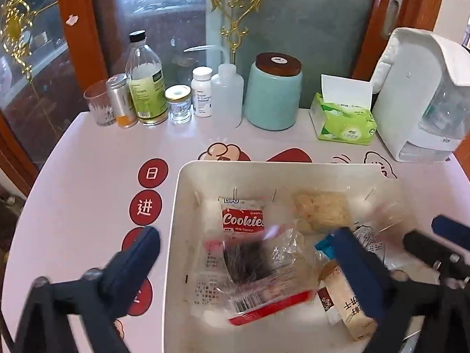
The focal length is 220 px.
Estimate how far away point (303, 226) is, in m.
0.293
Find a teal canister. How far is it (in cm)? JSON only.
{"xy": [276, 75], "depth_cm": 35.4}
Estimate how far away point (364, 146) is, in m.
0.436
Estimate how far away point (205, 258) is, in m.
0.232
